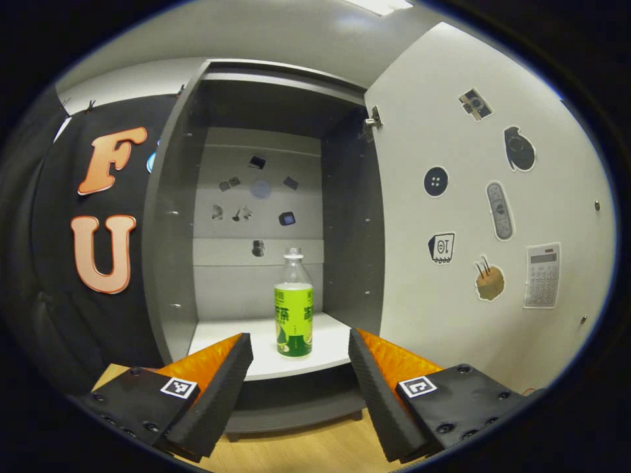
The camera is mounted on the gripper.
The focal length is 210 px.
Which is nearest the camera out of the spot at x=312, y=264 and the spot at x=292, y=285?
the spot at x=292, y=285
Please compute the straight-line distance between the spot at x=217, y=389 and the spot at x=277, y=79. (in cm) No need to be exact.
51 centimetres
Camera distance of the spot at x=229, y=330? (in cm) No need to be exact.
41 centimetres
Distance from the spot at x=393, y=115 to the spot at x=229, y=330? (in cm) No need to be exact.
61 centimetres
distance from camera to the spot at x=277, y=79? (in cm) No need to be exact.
31 centimetres
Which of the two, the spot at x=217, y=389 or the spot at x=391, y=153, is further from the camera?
the spot at x=391, y=153
